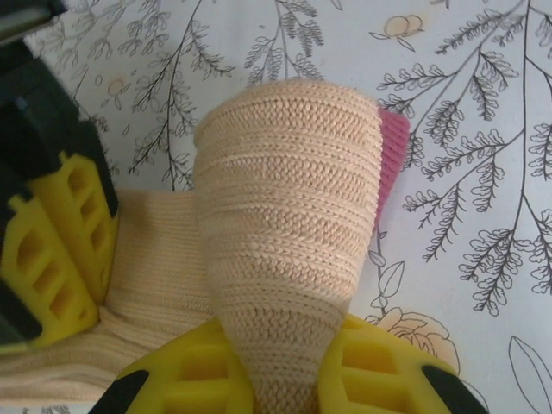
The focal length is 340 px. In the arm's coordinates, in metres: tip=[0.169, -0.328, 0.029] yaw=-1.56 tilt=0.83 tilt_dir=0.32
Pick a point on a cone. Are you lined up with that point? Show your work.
Cone: at (289, 216)
Going straight down, the gripper lands at: (300, 329)
Offset right in the image ≈ 0.009 m (as if seen from straight overhead; perspective puts the point's pixel left of the landing spot)
Offset up in the image ≈ 0.025 m
Image right, in the arm's axes = (cos(yaw), sin(yaw)) = (cos(-1.56), sin(-1.56)) = (0.011, -1.000)
Image up, in the arm's axes = (-sin(yaw), cos(yaw)) = (1.000, 0.011)
Move = offset right * image right + offset up * image up = 0.009 * (0.011, -1.000) + 0.025 * (1.000, 0.011) = (0.025, -0.009) m
Target = tip + move = (0.169, -0.328) + (0.025, -0.009) = (0.194, -0.337) m
Distance to move = sqrt(0.025^2 + (-0.009)^2) = 0.027 m
Lined up (within 0.02 m)? 0.027 >= 0.02, so no
